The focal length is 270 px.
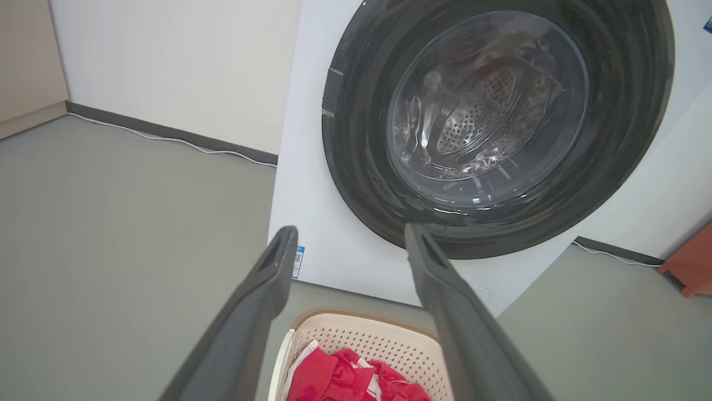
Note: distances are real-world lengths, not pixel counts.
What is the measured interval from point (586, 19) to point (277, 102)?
813mm

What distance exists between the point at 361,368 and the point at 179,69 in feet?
3.27

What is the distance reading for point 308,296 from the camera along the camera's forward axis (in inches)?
27.32

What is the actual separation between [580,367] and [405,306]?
1.869 feet

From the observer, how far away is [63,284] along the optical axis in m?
0.52

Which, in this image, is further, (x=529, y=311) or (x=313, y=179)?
(x=529, y=311)

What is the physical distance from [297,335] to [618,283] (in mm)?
1540

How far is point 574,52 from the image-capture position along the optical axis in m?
0.40

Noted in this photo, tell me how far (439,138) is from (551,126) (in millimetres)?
194

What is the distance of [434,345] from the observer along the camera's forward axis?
1.667 feet

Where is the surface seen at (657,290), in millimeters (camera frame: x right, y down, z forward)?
(1527, 400, 1319)

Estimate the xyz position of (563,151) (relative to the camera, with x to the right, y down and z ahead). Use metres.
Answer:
(0.371, -0.109, 0.484)

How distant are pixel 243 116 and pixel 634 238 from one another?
1828 mm

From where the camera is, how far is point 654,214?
3.793 ft

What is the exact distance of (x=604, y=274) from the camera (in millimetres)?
1253

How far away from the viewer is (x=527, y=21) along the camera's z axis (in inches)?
15.46

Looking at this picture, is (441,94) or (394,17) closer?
(394,17)

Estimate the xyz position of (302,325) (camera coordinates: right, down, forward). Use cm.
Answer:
(-9.2, 19.3, 46.4)

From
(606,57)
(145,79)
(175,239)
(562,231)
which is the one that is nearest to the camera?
(606,57)

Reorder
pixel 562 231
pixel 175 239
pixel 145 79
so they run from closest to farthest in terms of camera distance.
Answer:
pixel 562 231 → pixel 175 239 → pixel 145 79

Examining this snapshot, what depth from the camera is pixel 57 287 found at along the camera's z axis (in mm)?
510

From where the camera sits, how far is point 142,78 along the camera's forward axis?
2.920 feet

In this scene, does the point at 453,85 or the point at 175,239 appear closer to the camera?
the point at 453,85
